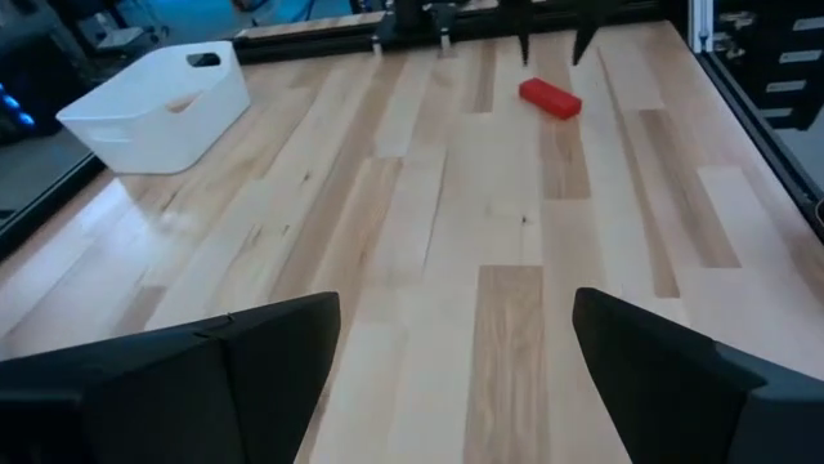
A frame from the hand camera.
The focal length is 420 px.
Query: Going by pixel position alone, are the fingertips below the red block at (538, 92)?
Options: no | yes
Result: yes
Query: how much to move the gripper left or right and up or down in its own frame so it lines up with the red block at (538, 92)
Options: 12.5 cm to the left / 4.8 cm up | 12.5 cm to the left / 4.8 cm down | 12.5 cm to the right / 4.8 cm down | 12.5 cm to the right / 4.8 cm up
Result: 12.5 cm to the right / 4.8 cm up
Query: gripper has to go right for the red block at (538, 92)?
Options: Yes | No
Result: Yes
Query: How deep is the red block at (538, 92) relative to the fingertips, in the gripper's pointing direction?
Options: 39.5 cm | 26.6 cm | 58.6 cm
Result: 39.5 cm
